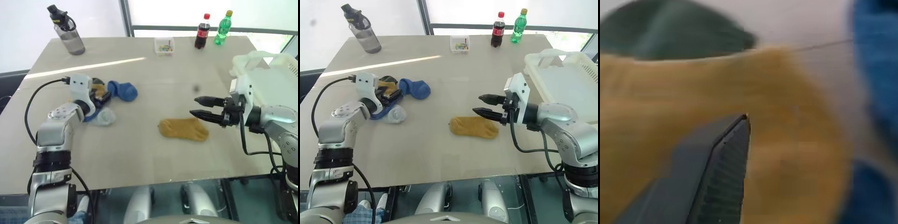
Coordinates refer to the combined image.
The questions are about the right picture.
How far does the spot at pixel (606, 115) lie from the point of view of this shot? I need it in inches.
Maybe 5.2 in.
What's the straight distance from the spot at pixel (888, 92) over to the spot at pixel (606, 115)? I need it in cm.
Close to 8.2 cm.
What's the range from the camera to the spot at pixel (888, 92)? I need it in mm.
Approximately 135 mm.
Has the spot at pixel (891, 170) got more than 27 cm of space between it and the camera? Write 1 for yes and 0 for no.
0
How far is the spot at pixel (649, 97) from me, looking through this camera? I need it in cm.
Roughly 13.6 cm.
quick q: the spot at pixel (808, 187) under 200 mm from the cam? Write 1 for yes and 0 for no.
1
